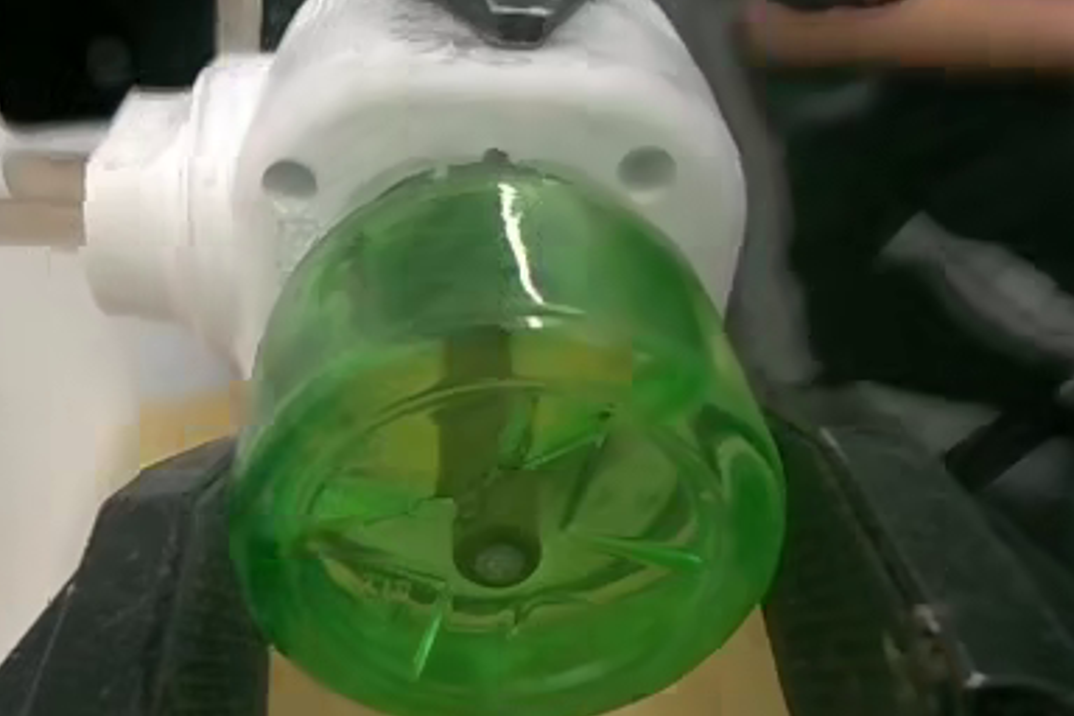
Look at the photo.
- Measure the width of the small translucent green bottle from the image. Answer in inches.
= 1.6
